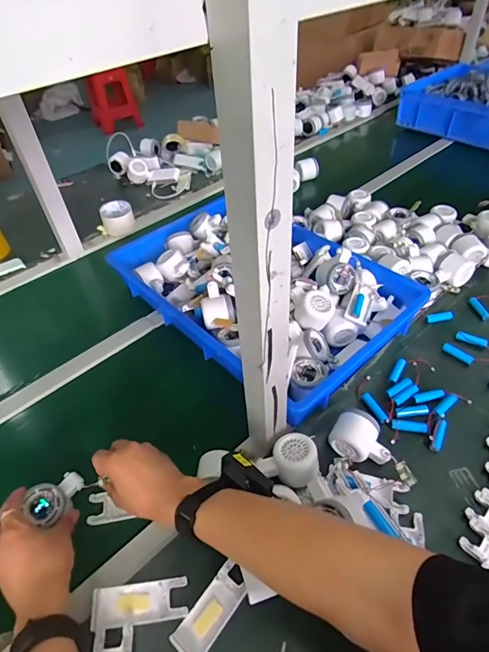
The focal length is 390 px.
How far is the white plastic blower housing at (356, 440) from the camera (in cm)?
54.5
